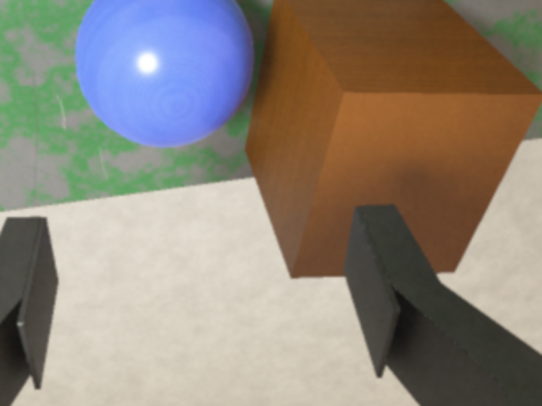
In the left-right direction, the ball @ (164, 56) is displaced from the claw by 0.3 inches left.
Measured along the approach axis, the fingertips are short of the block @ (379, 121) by 1.9 inches.
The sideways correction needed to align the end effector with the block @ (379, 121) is 2.0 inches right.
